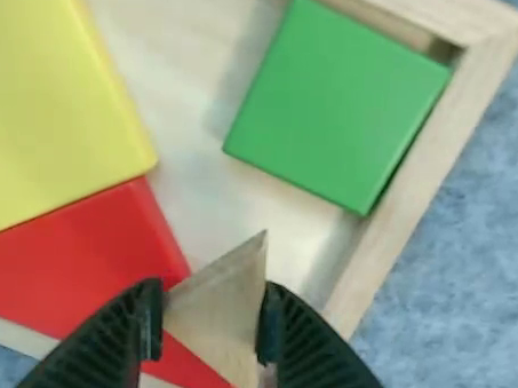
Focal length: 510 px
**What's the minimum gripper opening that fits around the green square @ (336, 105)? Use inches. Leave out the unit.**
1.4

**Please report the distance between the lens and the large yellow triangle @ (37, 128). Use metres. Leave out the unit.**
0.115

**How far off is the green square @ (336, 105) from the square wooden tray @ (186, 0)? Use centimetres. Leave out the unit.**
3.9

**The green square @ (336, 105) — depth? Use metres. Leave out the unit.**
0.106

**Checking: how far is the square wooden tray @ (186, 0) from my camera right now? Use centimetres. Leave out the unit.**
11.0

